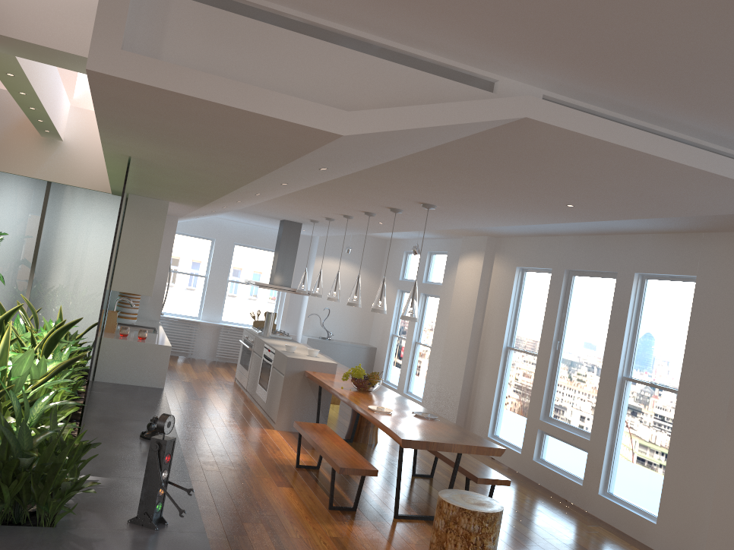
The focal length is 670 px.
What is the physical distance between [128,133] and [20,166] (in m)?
4.45

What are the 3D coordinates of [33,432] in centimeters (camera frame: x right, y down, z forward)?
(-195, 92, 397)

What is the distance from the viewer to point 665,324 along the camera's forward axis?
609 cm

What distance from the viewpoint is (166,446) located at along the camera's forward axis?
3389 millimetres

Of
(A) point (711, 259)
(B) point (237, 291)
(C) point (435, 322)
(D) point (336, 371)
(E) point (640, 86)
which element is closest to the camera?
(E) point (640, 86)

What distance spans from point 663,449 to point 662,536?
0.71 metres

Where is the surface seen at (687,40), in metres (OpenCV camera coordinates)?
(1.04, -0.76, 2.17)

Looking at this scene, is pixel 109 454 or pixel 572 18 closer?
pixel 572 18

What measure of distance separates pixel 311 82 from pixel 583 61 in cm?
102

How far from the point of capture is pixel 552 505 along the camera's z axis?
21.2 ft

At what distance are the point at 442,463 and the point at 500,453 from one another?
91.3 inches

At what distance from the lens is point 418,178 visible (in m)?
4.50

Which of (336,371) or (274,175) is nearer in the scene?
(274,175)

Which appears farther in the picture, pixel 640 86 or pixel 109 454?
pixel 109 454

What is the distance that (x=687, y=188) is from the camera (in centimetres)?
344

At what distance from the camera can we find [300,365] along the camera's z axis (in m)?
7.65

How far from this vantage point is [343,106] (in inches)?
102

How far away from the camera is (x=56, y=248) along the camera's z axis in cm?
715

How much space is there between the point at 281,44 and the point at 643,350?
503cm

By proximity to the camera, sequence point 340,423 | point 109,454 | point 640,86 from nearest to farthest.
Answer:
point 640,86 → point 109,454 → point 340,423

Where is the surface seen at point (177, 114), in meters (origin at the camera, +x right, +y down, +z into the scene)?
(-0.73, -0.62, 2.59)

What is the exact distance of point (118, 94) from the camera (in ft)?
7.98

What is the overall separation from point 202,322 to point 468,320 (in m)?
5.13
